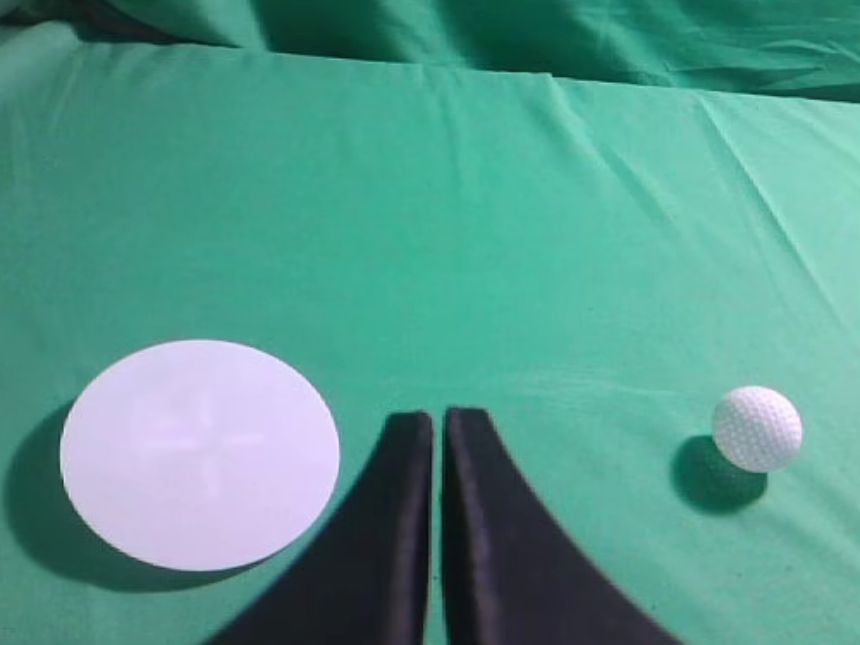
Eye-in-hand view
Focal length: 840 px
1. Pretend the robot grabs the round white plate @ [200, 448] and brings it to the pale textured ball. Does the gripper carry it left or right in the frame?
right
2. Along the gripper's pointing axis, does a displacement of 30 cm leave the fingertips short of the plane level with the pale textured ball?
no
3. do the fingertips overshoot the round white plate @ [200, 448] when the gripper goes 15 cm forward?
no
